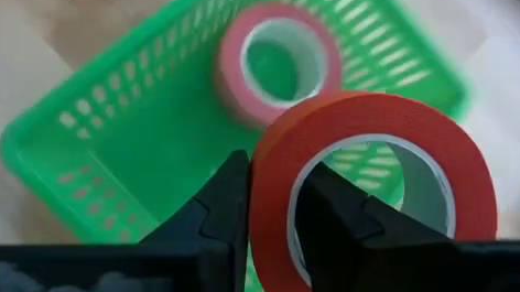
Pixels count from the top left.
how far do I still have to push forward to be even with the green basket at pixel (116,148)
Something like 2.0 in.
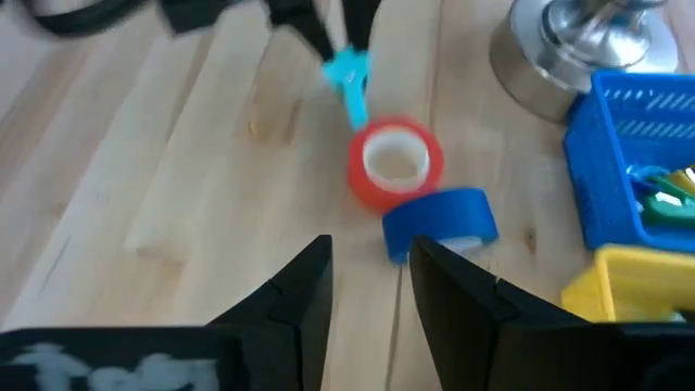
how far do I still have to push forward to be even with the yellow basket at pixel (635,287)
Something like 2.9 in.
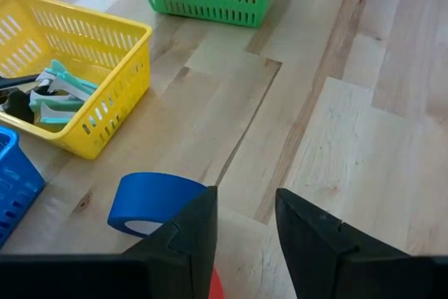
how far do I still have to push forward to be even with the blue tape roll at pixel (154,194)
Something like 0.9 in.
